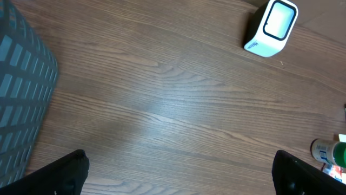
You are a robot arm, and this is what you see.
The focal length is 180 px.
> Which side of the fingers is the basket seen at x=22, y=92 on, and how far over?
left 20.2 centimetres
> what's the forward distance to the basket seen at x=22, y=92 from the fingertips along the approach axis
~14.0 centimetres
